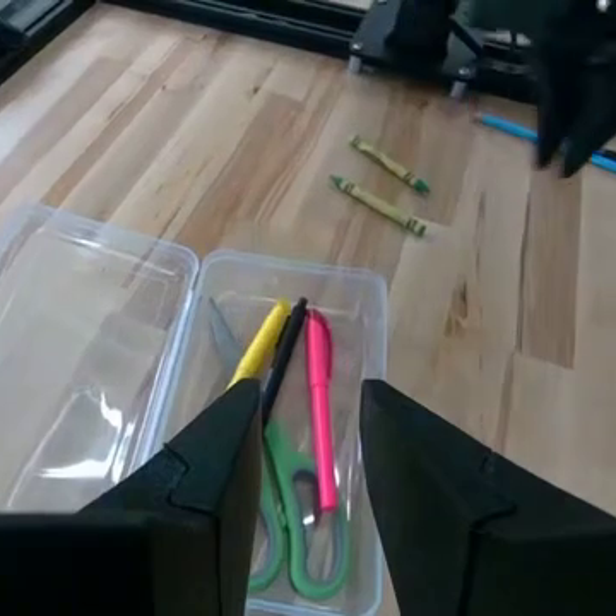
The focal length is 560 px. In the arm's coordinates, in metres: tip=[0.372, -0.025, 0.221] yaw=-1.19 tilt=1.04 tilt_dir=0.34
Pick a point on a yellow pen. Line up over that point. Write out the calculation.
Yellow pen: at (262, 344)
Where the gripper would land: below the image
Error right in the image: about -0.001 m
Error up in the image: about 0.175 m
Image right, in the arm's axes = (cos(yaw), sin(yaw)) = (cos(-1.19), sin(-1.19)) = (0.372, -0.928)
Image up, in the arm's axes = (-sin(yaw), cos(yaw)) = (0.928, 0.372)
Move = error right * image right + error up * image up = -0.001 * (0.372, -0.928) + 0.175 * (0.928, 0.372) = (0.162, 0.066) m
Target = tip + move = (0.372, -0.025) + (0.162, 0.066) = (0.534, 0.041) m
Length of the move = sqrt(0.162^2 + 0.066^2) = 0.175 m
Lined up already (within 0.02 m)? 0.175 >= 0.02, so no
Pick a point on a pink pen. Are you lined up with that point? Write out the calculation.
Pink pen: at (319, 411)
Where the gripper would land: below the image
Error right in the image: about 0.036 m
Error up in the image: about 0.122 m
Image right, in the arm's axes = (cos(yaw), sin(yaw)) = (cos(-1.19), sin(-1.19)) = (0.372, -0.928)
Image up, in the arm's axes = (-sin(yaw), cos(yaw)) = (0.928, 0.372)
Move = error right * image right + error up * image up = 0.036 * (0.372, -0.928) + 0.122 * (0.928, 0.372) = (0.127, 0.012) m
Target = tip + move = (0.372, -0.025) + (0.127, 0.012) = (0.499, -0.013) m
Length of the move = sqrt(0.127^2 + 0.012^2) = 0.128 m
Lined up (within 0.02 m)? 0.128 >= 0.02, so no
